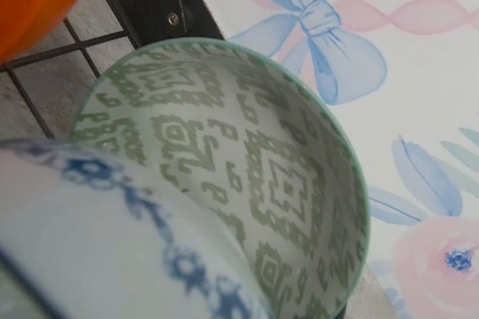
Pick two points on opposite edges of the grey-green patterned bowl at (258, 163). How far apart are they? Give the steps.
True size ≈ 10.6 cm
Edge pixels: (126, 56), (363, 268)
Size in the image = √((363 - 126)² + (268 - 56)²) = 318 px
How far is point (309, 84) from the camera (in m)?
0.336
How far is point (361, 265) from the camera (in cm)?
13.0
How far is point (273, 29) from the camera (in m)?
0.324
